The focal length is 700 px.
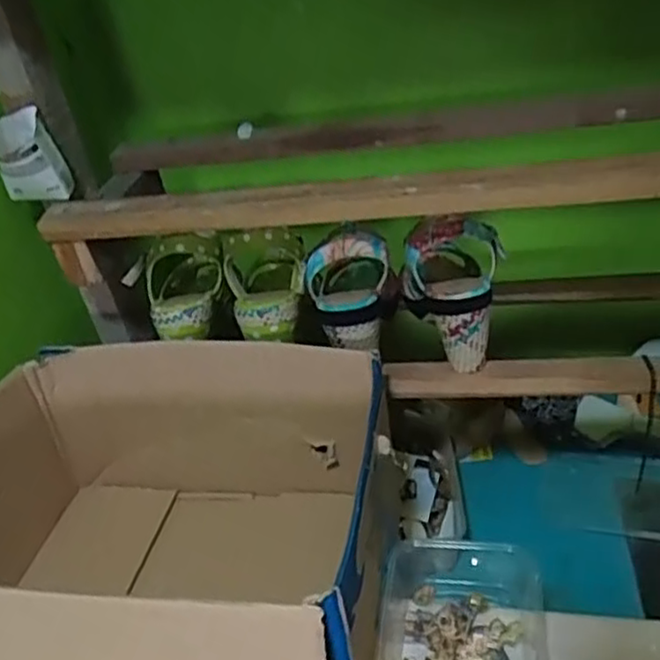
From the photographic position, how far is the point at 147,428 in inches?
28.10

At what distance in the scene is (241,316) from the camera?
0.658 m

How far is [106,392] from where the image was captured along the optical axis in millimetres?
694

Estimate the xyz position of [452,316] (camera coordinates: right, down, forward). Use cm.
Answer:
(10.8, -1.2, 61.6)

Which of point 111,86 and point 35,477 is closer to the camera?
point 35,477

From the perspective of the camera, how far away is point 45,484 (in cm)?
72.9

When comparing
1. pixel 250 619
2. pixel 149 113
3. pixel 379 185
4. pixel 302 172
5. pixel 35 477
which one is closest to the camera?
pixel 250 619

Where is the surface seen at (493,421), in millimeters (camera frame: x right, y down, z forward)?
(211, 118, 902)

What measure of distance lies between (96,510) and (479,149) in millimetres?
552

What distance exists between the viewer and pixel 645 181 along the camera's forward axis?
512 millimetres

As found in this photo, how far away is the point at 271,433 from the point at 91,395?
0.608 ft

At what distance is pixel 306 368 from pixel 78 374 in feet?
0.755

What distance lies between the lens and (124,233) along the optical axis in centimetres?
62.3

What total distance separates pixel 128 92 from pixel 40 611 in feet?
2.194

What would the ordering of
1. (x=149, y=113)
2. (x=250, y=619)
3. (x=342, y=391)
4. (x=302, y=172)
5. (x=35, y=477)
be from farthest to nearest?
(x=149, y=113), (x=302, y=172), (x=35, y=477), (x=342, y=391), (x=250, y=619)

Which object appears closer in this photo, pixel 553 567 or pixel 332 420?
pixel 332 420

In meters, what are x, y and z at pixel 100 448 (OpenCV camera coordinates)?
(-0.238, 0.123, 0.724)

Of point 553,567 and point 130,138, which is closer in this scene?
point 553,567

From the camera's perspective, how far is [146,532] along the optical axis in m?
0.732

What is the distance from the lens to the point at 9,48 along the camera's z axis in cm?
62.0

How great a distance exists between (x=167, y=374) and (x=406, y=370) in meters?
0.233

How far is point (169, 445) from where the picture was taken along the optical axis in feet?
2.345

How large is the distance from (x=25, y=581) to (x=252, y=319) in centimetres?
38.6
